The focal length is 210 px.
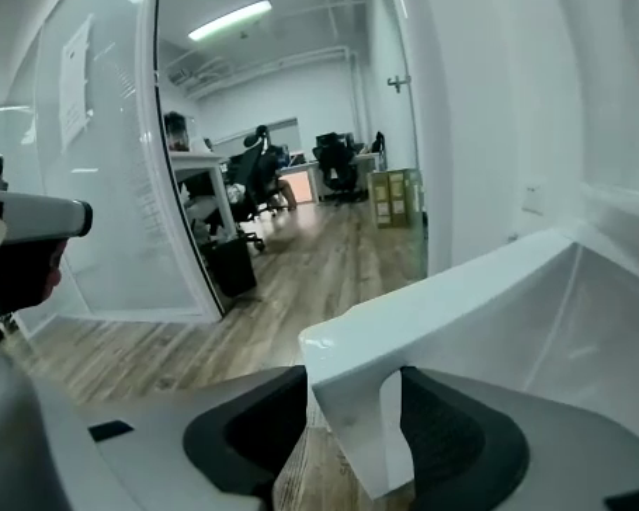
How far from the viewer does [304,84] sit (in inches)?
134.42

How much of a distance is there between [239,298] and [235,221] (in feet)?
3.132

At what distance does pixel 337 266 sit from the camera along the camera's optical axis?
118.0 centimetres

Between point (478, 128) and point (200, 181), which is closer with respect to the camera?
point (478, 128)

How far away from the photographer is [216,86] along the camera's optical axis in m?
3.531

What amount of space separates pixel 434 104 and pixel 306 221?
7.162 ft

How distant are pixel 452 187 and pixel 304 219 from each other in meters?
2.296

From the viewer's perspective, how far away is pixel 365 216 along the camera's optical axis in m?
2.252

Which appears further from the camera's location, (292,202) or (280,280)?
(292,202)

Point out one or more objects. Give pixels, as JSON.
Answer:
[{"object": "door", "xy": [464, 299]}]

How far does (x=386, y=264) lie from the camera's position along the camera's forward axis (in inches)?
41.54

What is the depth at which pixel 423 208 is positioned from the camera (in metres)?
0.629

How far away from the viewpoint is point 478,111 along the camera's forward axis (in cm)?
43.3

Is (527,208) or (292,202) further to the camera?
(292,202)

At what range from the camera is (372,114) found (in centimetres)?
337.4

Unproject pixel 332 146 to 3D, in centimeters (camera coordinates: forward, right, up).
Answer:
(297.9, 15.3, 161.0)

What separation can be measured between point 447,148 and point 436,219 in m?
0.214

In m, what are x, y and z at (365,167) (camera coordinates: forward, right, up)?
(3.621, 0.799, 1.588)
